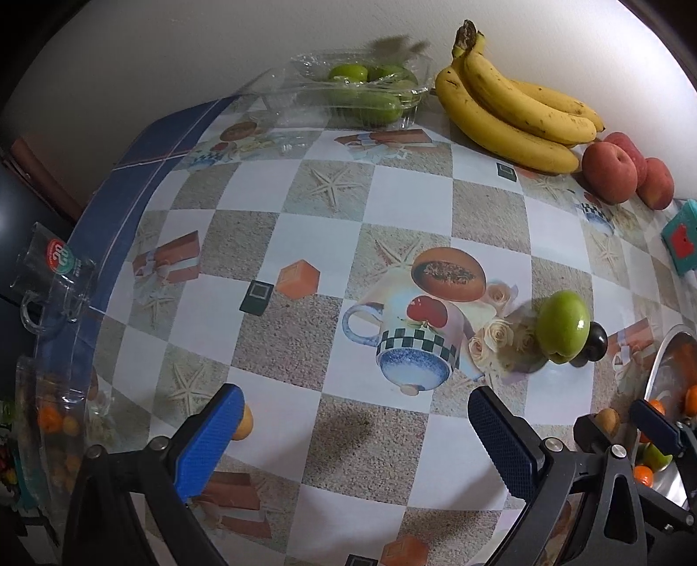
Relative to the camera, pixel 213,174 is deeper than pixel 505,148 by 3.7cm.
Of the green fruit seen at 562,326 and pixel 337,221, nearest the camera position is the green fruit seen at 562,326.
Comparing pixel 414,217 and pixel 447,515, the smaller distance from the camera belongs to pixel 447,515.
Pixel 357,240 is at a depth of 19.4cm.
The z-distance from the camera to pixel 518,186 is 20.2cm.
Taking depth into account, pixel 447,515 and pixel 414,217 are 21.1cm apart.
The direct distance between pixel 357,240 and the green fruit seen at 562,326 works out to 15.0cm.
